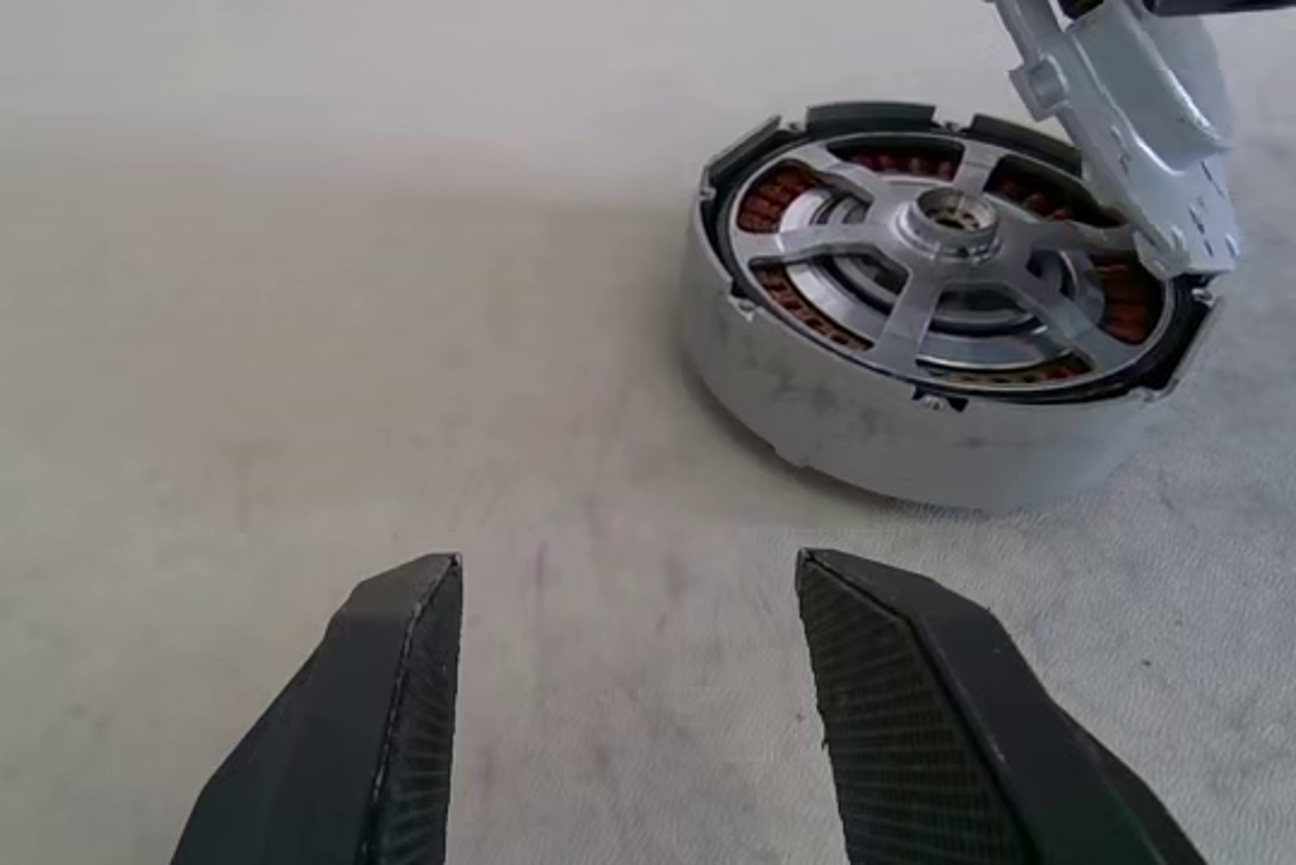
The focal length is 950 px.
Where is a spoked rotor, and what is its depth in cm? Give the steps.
Position in the image: (931, 256)
Opposite edges: (731, 197), (1172, 323)
Apparent span = sqrt((1172 - 731)^2 + (323 - 197)^2) = 459 px
Physical span: about 7.7 cm
Depth = focal length * physical span / apparent span = 950 * 7.7 / 459 = 15.9 cm
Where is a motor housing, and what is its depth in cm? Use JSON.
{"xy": [890, 432], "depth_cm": 15.0}
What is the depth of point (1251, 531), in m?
0.160
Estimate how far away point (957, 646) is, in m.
0.074
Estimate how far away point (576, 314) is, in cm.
19.2
